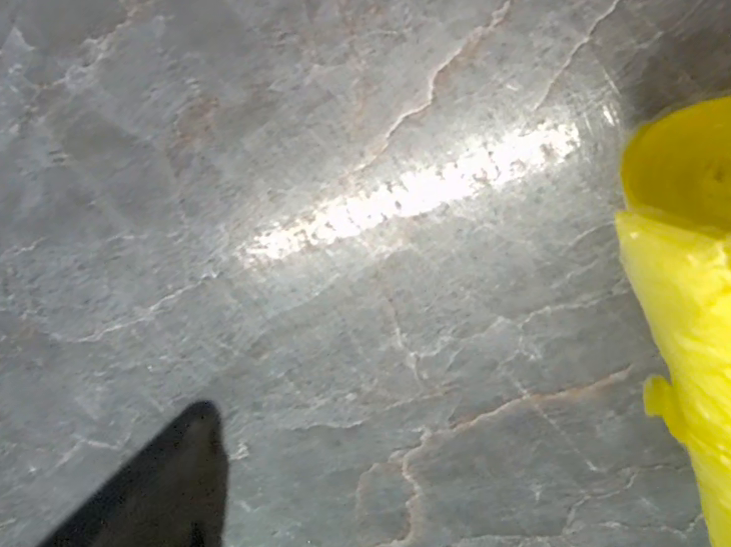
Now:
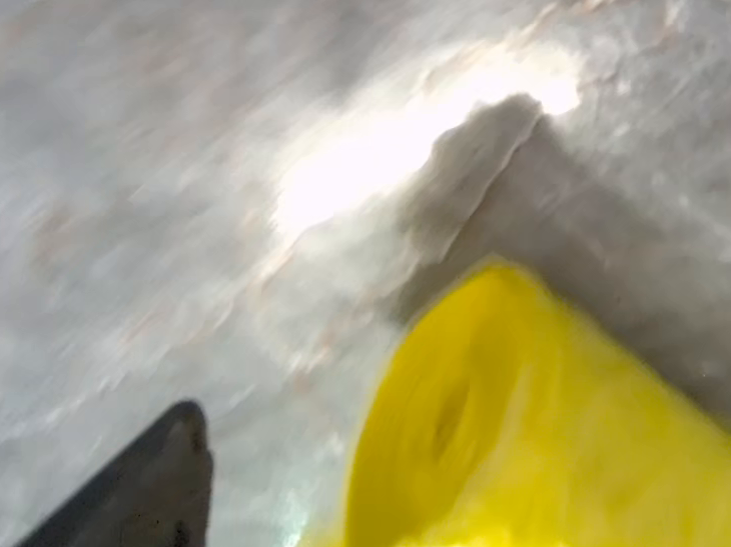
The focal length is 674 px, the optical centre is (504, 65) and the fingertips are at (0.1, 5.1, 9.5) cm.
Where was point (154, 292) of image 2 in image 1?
[269, 178]
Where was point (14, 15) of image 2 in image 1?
out of view
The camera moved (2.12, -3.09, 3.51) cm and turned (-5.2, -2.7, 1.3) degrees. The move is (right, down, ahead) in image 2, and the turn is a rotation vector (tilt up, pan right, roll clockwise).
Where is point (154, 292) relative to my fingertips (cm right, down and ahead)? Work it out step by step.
Match in image 1: (269, 178)
Lens distortion: small
Without the rotation = (269, 178) rotated by (5.2, 2.7, -1.3) degrees = (308, 119)
Disparity in y = 119 - 292 = -173 px
Pixels from centre = 119 - 65 = 54 px
Depth = (focal length * move down - pixels from centre * move ahead) / disparity = (674 * (-3.09) - 54 * 3.51) / (-173) = (-2082.66 - 189.54) / (-173) = -2272.2 / (-173) = 13.1 cm
Right of the camera ~ -6.8 cm
Down from the camera ~ 4.1 cm
From the fingertips = (right, down, depth) - fingertips = (-6.8, 4.1, 13.1) - (0.1, 5.1, 9.5) = (-6.9, -1.0, 3.6) cm
Between the fingers? no
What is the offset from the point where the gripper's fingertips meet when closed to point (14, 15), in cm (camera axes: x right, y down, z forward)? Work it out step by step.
Match in image 1: out of view, so can't triangulate
Depth by eye ~ 10.9 cm
Right of the camera = (x - centre x) * depth / focal length = (14 - 504) * 10.9 / 674 = -7.9 cm
Down from the camera = (y - centre y) * depth / focal length = (15 - 65) * 10.9 / 674 = -0.8 cm
From the fingertips = (right, down, depth) - fingertips = (-7.9, -0.8, 10.9) - (0.1, 5.1, 9.5) = (-8.0, -5.9, 1.4) cm
Between the fingers? no
